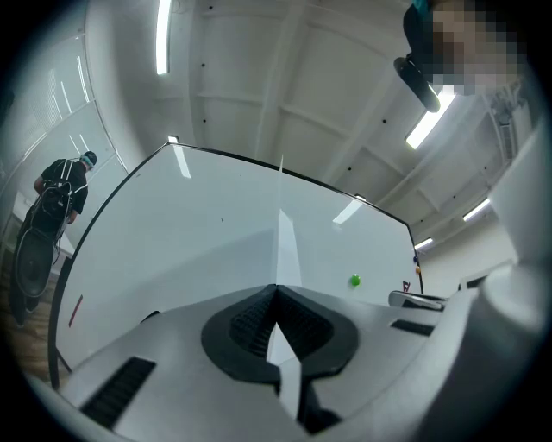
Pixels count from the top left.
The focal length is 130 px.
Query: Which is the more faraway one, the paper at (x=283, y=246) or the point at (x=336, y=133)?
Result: The point at (x=336, y=133).
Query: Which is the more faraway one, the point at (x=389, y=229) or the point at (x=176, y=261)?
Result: The point at (x=389, y=229).
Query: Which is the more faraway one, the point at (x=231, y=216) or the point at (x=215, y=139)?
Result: The point at (x=215, y=139).
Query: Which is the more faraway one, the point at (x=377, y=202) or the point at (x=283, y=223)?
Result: The point at (x=377, y=202).
